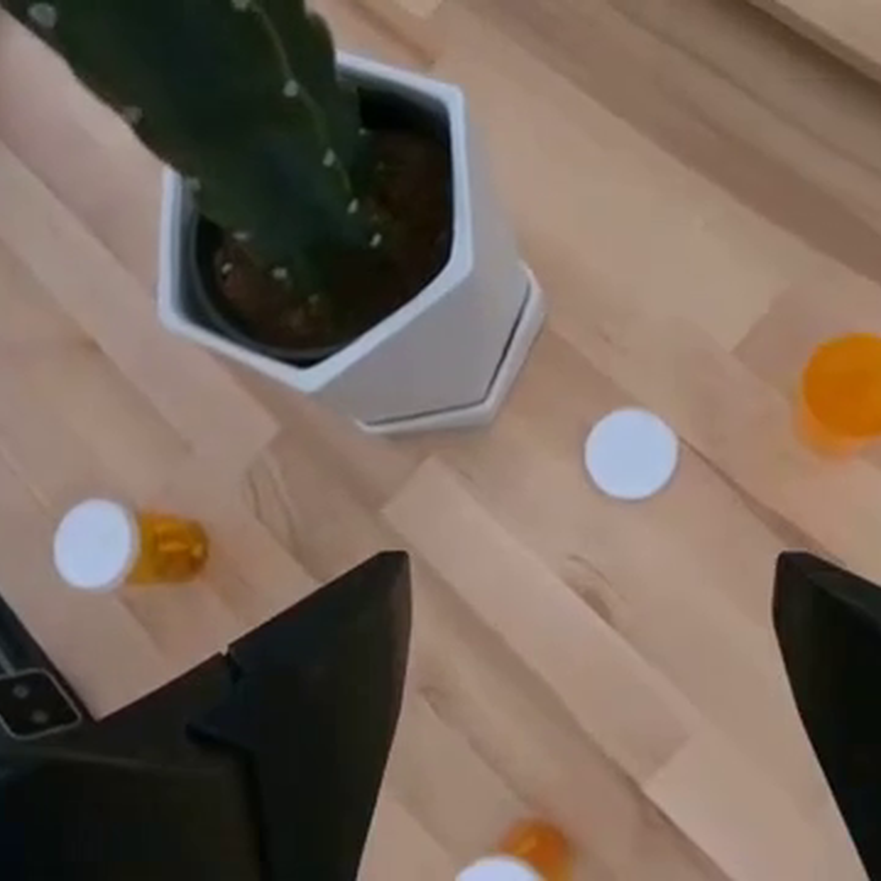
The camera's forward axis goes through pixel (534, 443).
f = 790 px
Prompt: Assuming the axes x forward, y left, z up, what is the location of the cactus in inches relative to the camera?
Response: (7.1, 2.9, 3.4)

